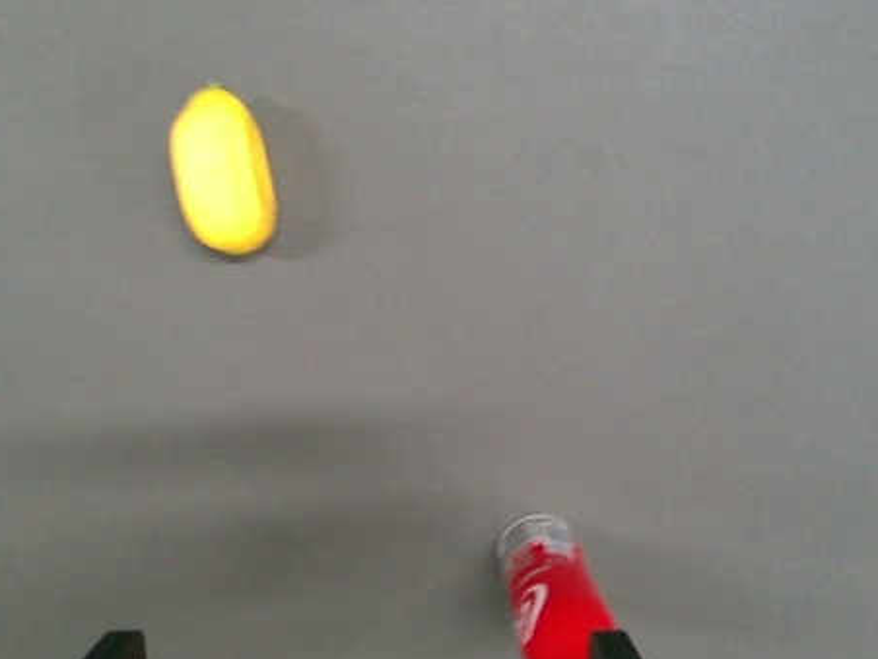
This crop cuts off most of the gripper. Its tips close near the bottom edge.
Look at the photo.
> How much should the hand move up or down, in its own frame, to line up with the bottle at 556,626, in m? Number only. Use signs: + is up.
-0.089
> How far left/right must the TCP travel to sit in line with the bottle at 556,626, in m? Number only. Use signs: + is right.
0.082
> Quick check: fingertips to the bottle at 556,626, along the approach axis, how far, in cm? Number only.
19.9
